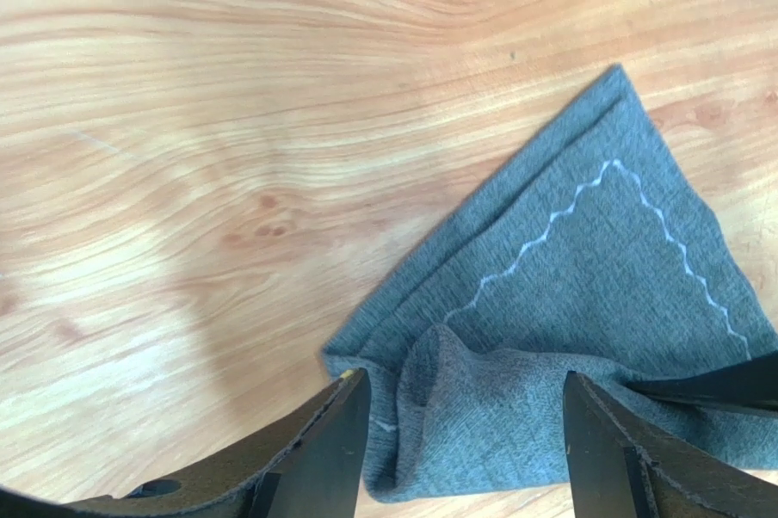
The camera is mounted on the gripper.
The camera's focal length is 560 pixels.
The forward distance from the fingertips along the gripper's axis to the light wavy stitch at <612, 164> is 0.143 m.
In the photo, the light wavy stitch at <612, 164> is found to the right of the gripper.
